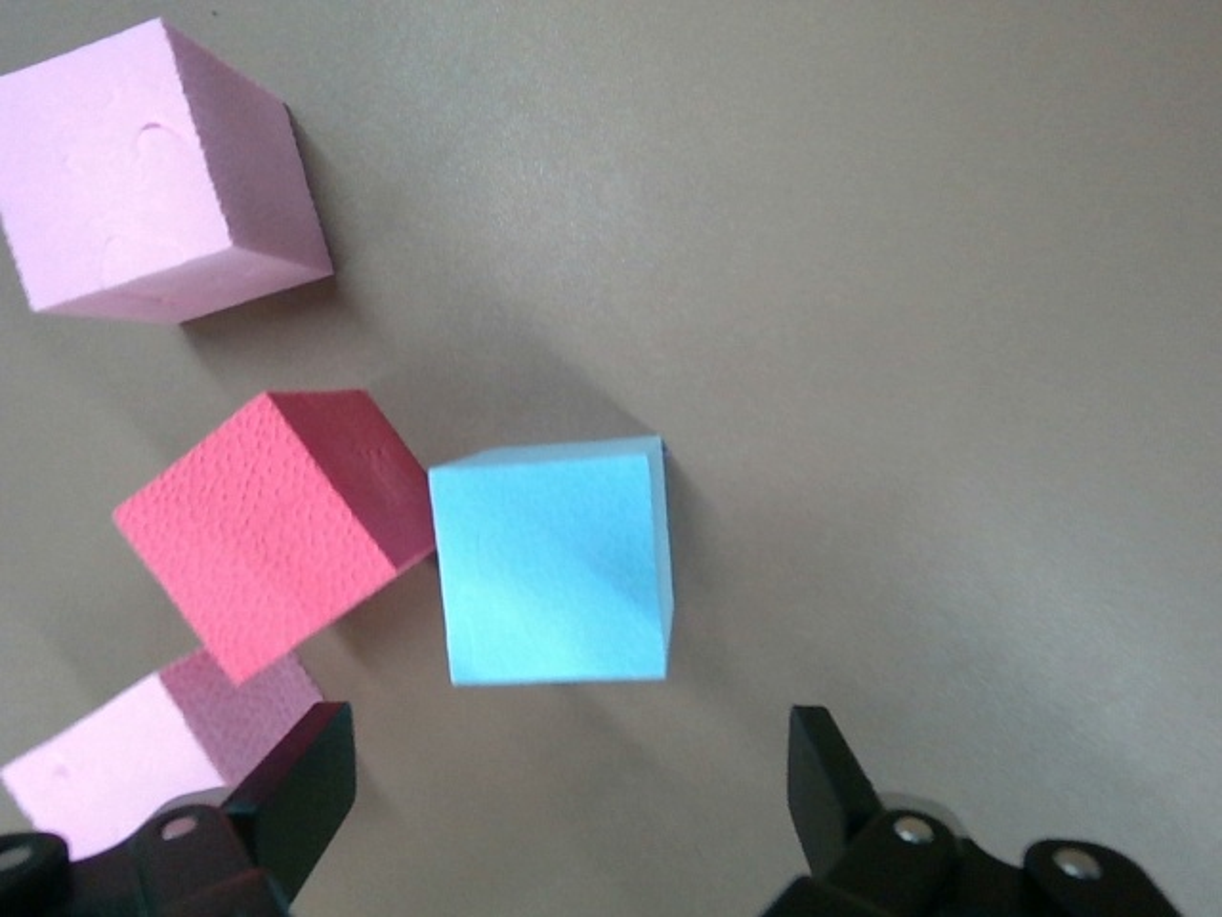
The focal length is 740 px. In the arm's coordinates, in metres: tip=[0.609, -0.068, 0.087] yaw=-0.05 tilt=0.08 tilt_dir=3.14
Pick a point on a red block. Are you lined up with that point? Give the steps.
Red block: at (268, 526)
Spot straight below the gripper: (588, 688)
Error right in the picture ≈ -0.086 m
Error up in the picture ≈ 0.044 m
Picture right, in the arm's axes = (cos(yaw), sin(yaw)) = (cos(-0.05), sin(-0.05)) = (0.999, -0.050)
Picture up, in the arm's axes = (-sin(yaw), cos(yaw)) = (0.050, 0.999)
Move = error right × picture right + error up × picture up = -0.086 × (0.999, -0.050) + 0.044 × (0.050, 0.999) = (-0.084, 0.048) m
Goal = tip + move = (0.609, -0.068) + (-0.084, 0.048) = (0.525, -0.020) m
Distance to move = √((-0.084)² + 0.048²) = 0.097 m
Lined up (within 0.02 m)? 0.097 ≥ 0.02, so no
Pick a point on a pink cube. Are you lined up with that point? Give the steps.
Pink cube: at (163, 172)
Spot straight below the gripper: (588, 688)
Error right in the picture ≈ -0.110 m
Error up in the picture ≈ 0.139 m
Picture right, in the arm's axes = (cos(yaw), sin(yaw)) = (cos(-0.05), sin(-0.05)) = (0.999, -0.050)
Picture up, in the arm's axes = (-sin(yaw), cos(yaw)) = (0.050, 0.999)
Move = error right × picture right + error up × picture up = -0.110 × (0.999, -0.050) + 0.139 × (0.050, 0.999) = (-0.103, 0.144) m
Goal = tip + move = (0.609, -0.068) + (-0.103, 0.144) = (0.506, 0.076) m
Distance to move = √((-0.103)² + 0.144²) = 0.177 m
Lined up (within 0.02 m)? 0.177 ≥ 0.02, so no
